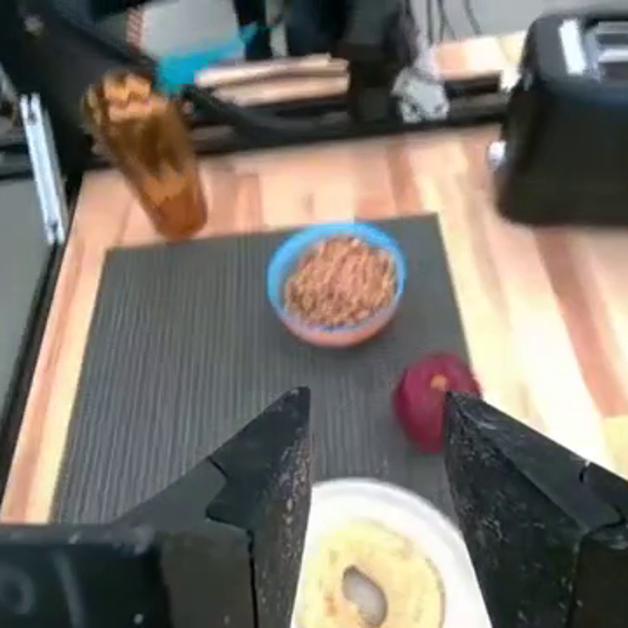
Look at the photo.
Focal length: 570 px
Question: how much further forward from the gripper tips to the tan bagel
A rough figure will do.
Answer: 23 centimetres.

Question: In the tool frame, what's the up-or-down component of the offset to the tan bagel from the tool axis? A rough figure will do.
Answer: 24 centimetres down.

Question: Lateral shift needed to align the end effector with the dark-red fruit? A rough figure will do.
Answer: 7 centimetres to the right.

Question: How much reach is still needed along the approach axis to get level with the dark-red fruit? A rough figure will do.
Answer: 28 centimetres.

